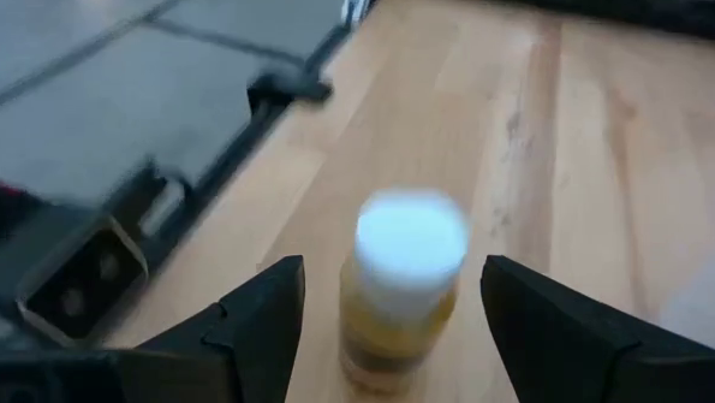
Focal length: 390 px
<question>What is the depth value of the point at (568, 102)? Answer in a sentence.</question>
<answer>The estimated depth of the point at (568, 102) from the camera is 31.4 cm.</answer>
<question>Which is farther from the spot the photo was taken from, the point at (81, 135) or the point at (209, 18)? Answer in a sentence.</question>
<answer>Comparing how far the point at (81, 135) and the point at (209, 18) are from the camera, the farther is the point at (209, 18).</answer>
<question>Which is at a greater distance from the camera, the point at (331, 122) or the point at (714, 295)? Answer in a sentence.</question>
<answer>When the point at (331, 122) and the point at (714, 295) are compared by camera distance, the farther is the point at (331, 122).</answer>
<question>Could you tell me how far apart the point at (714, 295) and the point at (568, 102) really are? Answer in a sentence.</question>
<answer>The real-world distance between the point at (714, 295) and the point at (568, 102) is approximately 16.9 cm.</answer>
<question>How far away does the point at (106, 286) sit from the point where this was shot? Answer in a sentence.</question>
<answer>The distance between the lens and the point at (106, 286) is 16.3 cm.</answer>
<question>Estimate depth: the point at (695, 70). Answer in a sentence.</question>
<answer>From the lens, the point at (695, 70) is about 35.5 cm away.</answer>
